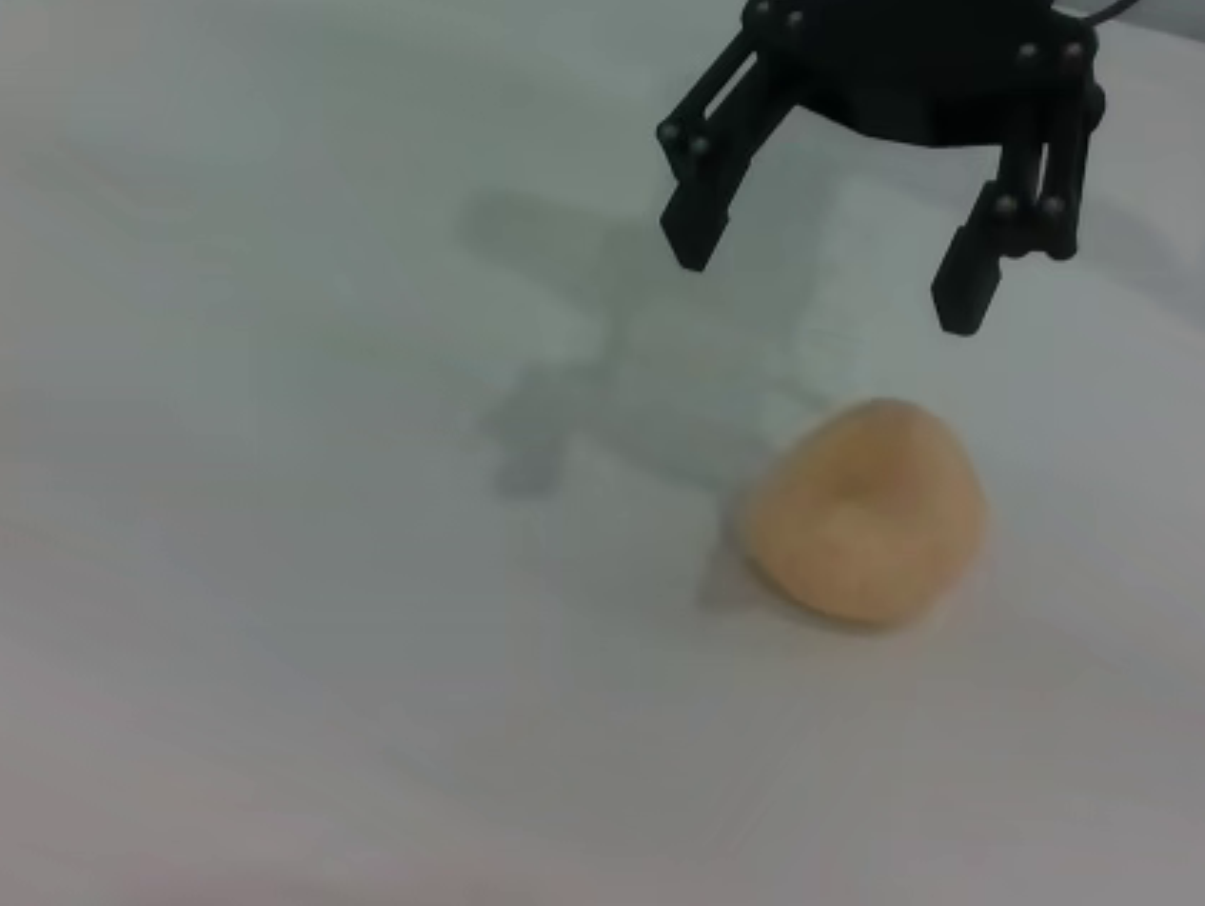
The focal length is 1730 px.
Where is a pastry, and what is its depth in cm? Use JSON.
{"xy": [866, 510], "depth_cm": 47.0}
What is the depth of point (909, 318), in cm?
61.7
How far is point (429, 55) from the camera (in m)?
0.734
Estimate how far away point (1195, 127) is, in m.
0.815
